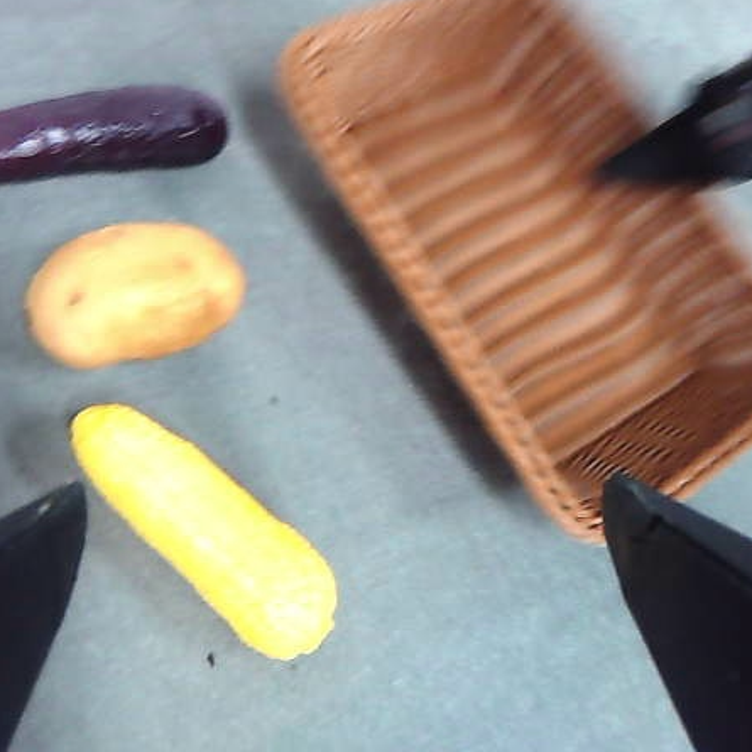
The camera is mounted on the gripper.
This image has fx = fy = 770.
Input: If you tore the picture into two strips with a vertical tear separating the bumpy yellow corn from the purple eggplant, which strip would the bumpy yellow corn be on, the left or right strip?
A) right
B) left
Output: A
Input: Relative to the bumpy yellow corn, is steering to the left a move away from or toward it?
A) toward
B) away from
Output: A
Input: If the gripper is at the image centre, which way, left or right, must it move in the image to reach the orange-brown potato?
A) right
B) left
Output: B
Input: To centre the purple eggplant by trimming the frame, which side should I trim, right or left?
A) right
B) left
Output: A
